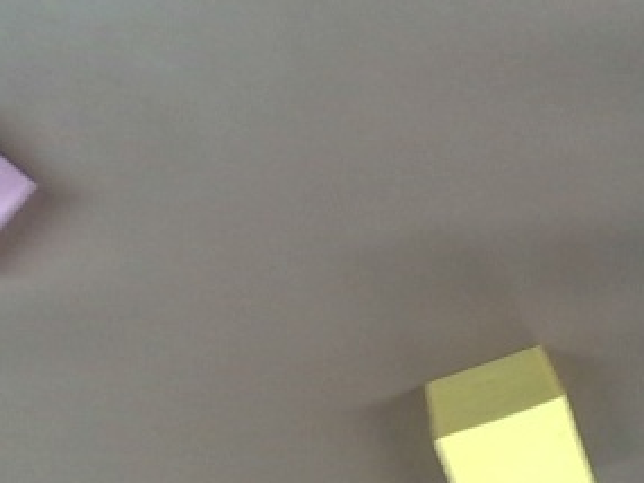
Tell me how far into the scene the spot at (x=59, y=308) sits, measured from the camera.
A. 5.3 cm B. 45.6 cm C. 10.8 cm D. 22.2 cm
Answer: B.
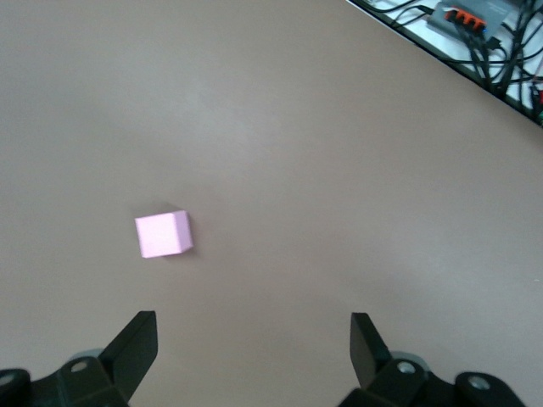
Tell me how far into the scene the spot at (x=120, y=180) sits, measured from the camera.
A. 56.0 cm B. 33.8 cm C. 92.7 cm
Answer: A.
